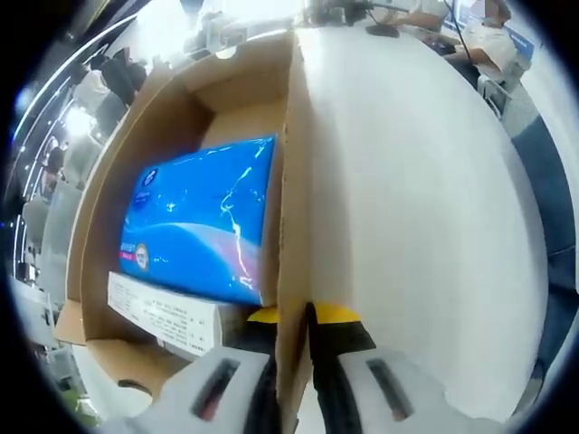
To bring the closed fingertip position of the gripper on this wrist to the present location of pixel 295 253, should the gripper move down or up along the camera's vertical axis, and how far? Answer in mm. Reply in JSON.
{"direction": "up", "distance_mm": 36}

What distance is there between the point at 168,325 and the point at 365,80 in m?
0.326

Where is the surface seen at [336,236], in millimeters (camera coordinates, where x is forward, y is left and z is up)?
(141, -28, -12)

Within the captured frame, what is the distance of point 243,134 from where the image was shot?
0.195m

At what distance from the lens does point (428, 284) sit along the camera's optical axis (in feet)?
0.372

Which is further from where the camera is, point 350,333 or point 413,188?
point 413,188

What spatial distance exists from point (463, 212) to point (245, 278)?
0.587ft

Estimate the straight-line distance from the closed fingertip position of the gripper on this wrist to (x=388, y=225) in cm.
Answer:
8.6

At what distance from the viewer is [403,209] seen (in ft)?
0.451

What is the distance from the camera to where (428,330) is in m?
0.101

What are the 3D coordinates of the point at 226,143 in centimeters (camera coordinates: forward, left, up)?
(19.6, 8.3, 8.8)

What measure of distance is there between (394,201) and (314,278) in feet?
0.288

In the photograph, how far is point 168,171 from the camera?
11.2cm

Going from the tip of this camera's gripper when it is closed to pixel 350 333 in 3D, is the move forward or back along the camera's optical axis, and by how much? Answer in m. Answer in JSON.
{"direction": "back", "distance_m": 0.052}

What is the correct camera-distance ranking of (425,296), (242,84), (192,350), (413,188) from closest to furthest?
(192,350), (425,296), (413,188), (242,84)

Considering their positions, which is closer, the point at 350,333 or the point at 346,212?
the point at 350,333

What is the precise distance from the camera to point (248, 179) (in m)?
0.096

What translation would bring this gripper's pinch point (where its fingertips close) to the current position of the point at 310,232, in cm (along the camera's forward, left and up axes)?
(2.1, -1.2, 4.1)

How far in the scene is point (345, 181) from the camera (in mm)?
155

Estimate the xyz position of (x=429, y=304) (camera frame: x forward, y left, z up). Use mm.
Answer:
(108, -97, -63)

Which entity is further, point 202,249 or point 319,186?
point 319,186

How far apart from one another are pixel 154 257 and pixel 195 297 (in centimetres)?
4.1

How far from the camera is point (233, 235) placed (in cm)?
8.5

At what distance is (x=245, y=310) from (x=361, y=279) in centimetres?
8.2

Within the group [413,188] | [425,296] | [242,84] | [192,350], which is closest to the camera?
[192,350]

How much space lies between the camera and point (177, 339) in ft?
0.219

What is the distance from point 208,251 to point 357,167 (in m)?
0.134
